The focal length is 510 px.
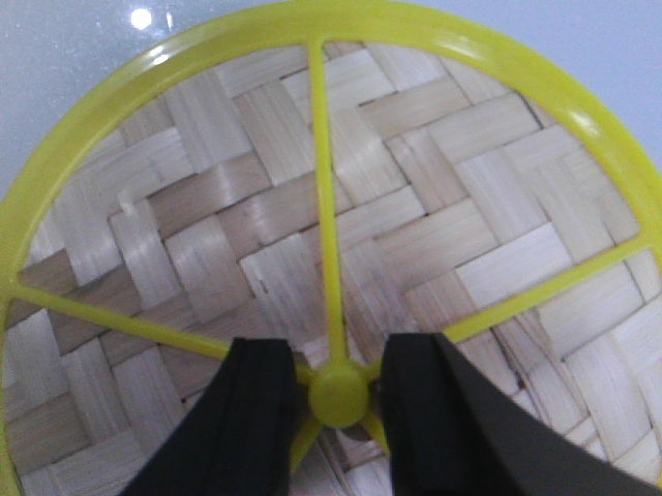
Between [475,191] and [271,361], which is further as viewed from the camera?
[475,191]

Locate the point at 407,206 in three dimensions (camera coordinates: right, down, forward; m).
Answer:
(0.021, -0.008, 0.137)

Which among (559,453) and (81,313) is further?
(81,313)

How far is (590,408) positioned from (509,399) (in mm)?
70

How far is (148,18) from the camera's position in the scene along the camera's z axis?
0.172m

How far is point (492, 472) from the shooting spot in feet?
0.233

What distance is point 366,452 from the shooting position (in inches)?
5.01

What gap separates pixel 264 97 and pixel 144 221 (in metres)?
0.048

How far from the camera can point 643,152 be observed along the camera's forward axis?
0.501 ft

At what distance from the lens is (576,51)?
175 millimetres

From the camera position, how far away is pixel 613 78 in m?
0.175

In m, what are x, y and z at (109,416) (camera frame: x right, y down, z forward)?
(-0.058, 0.048, 0.136)

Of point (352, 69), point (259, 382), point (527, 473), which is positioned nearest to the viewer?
point (527, 473)

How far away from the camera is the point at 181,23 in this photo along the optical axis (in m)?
0.172

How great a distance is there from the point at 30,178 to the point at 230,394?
0.101 meters

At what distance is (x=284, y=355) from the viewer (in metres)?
0.103

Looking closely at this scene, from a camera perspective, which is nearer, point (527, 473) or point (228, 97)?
point (527, 473)

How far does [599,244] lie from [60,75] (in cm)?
17.6

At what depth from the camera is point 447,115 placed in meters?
0.146

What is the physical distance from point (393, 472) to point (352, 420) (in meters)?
0.020

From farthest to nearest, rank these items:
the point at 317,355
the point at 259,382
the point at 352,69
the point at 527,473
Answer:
the point at 352,69
the point at 317,355
the point at 259,382
the point at 527,473

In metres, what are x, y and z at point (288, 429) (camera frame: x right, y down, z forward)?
(-0.007, 0.035, 0.093)

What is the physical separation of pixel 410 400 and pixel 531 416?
21mm
